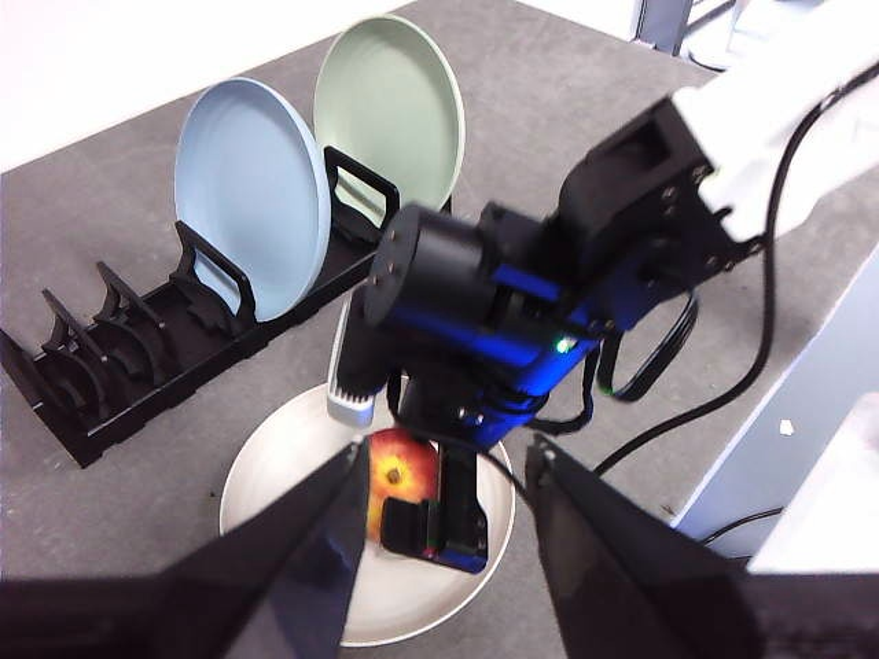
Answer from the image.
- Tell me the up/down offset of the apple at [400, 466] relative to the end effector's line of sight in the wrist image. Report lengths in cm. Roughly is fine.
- Move 16 cm down.
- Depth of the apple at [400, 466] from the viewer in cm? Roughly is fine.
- 42 cm, roughly.
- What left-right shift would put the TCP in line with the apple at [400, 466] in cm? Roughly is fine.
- Probably 3 cm to the left.
